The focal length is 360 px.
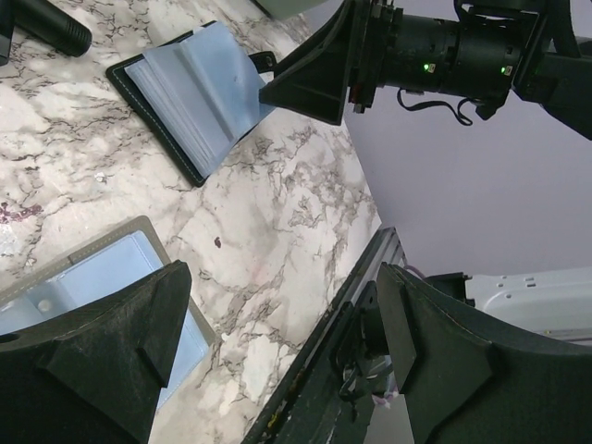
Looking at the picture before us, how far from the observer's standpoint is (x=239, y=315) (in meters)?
0.304

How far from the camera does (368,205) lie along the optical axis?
0.676m

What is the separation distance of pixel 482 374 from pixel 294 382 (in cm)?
31.1

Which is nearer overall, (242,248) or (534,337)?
(534,337)

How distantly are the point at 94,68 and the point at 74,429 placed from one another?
24.1 centimetres

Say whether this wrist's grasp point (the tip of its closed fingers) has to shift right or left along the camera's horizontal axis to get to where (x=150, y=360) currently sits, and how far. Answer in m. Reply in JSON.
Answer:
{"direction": "left", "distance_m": 0.039}

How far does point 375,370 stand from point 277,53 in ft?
1.475

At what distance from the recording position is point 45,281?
7.30 inches

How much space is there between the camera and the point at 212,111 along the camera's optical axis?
318 millimetres

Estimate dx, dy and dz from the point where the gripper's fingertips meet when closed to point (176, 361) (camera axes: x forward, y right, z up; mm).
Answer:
(73, -69, -64)

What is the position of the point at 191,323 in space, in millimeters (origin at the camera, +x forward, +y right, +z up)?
(240, -72, -64)

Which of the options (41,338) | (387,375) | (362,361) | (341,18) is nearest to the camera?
(41,338)

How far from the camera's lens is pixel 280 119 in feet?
1.495

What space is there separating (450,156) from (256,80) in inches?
16.93

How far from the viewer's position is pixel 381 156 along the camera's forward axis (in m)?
0.707

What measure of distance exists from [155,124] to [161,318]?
192 mm

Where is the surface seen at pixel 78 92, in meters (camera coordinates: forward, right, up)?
(0.228, -0.140, 0.085)

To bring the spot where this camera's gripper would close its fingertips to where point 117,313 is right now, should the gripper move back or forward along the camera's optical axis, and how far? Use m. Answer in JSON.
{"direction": "back", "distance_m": 0.058}

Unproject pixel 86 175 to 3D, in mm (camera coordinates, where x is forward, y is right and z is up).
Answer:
(219, -129, 31)

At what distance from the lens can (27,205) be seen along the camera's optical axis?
187 millimetres

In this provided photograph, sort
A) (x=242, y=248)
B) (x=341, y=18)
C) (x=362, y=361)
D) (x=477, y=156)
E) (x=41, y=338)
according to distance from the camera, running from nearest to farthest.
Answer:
(x=41, y=338), (x=341, y=18), (x=242, y=248), (x=362, y=361), (x=477, y=156)

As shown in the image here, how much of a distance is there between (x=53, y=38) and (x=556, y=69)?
32.6cm

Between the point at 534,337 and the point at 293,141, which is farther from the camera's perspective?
the point at 293,141

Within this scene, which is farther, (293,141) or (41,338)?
(293,141)

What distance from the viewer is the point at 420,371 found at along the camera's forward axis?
101mm

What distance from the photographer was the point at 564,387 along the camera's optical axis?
0.049 m

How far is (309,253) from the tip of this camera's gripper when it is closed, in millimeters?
286
